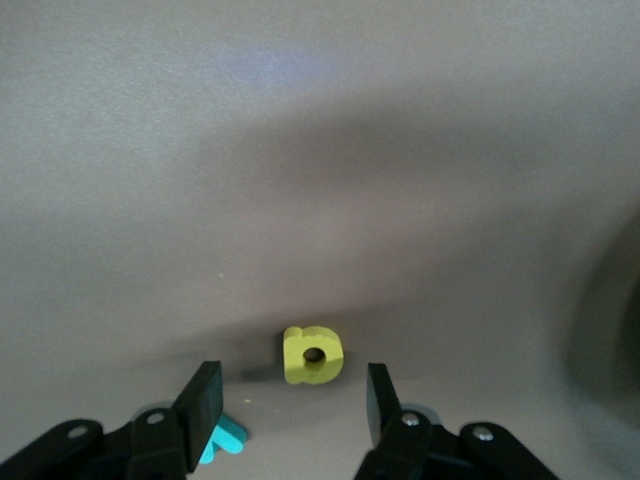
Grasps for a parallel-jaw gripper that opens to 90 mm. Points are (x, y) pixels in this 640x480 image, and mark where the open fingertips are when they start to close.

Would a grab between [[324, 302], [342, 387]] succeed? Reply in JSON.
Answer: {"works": true}

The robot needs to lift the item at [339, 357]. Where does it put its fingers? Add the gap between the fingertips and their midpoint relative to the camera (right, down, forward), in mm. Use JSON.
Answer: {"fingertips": [[259, 351], [366, 348]], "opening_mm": 46, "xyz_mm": [-4, 47, 167]}

